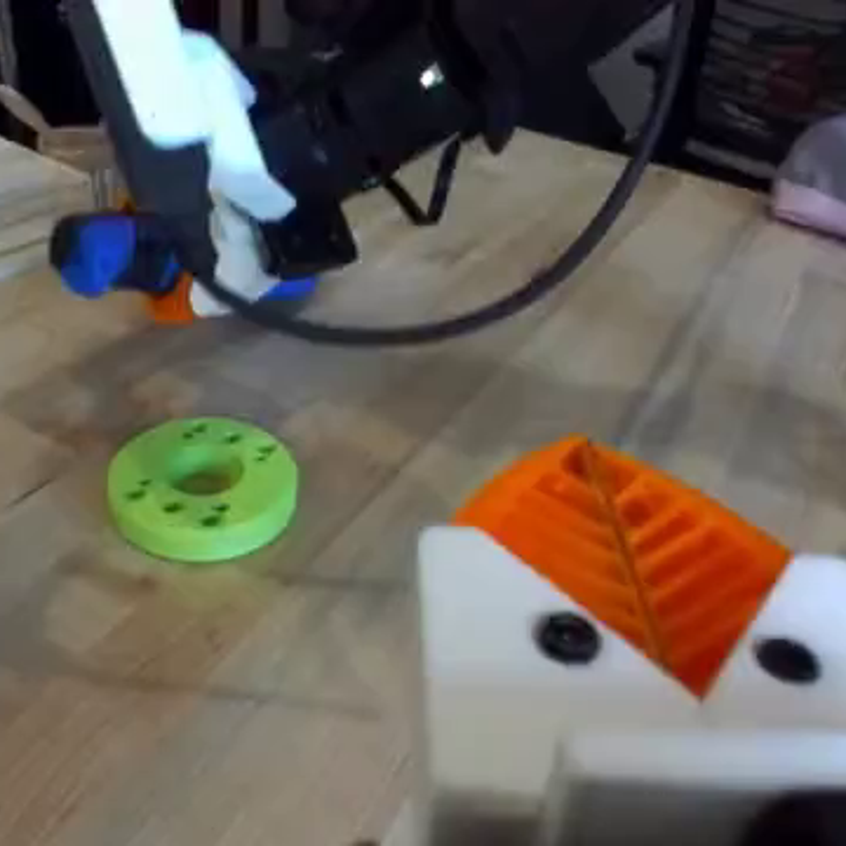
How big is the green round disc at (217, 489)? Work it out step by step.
True span ≈ 8.6 cm
Opposite edges: (109, 489), (297, 489)
Apparent span = 297 − 109 = 188 px
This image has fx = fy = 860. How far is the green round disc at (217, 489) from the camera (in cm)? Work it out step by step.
Distance = focal length × true span / apparent span = 860 × 8.6 / 188 = 39.3 cm
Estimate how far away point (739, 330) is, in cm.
61.9
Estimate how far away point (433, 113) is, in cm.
38.7
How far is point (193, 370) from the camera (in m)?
0.512
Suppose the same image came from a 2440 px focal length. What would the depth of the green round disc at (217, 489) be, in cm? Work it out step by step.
Distance = focal length × true span / apparent span = 2440 × 8.6 / 188 = 111.6 cm
